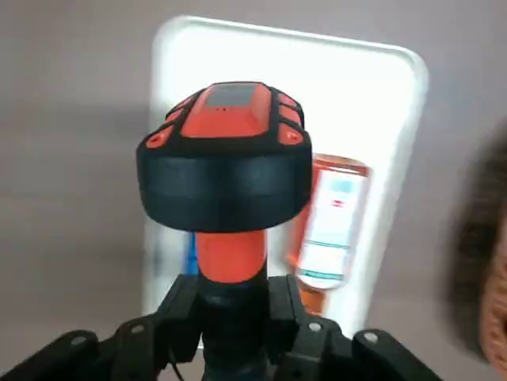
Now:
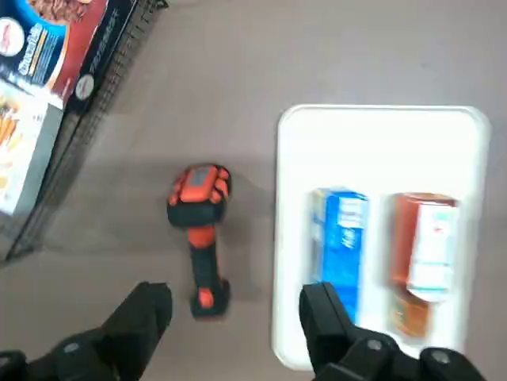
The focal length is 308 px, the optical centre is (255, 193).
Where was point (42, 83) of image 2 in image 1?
out of view
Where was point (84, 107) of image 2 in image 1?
out of view
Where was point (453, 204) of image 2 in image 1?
[365, 172]
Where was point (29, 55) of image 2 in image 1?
out of view
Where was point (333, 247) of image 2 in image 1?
hidden
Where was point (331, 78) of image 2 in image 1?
out of view
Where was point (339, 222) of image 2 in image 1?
hidden
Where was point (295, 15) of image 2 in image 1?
out of view
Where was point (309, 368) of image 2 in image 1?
hidden
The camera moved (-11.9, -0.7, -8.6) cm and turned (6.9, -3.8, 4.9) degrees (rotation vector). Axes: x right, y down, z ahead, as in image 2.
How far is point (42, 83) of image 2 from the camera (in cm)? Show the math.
In image 1: out of view, so can't triangulate
Depth ≈ 37.0 cm
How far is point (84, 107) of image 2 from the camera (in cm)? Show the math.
In image 1: out of view, so can't triangulate
Depth ≈ 41.0 cm
